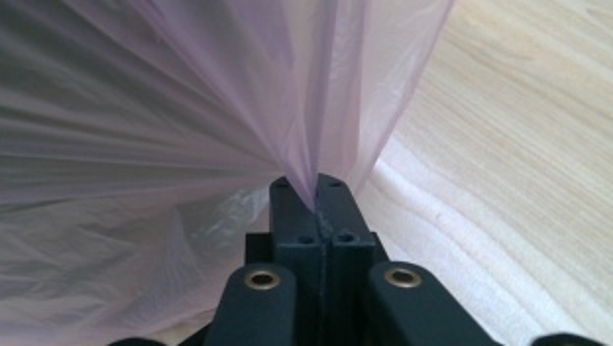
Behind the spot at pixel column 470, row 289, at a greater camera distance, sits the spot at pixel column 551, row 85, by 63mm.
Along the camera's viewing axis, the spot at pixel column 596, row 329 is 170mm out.
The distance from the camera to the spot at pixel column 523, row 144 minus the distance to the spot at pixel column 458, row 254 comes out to 32mm.
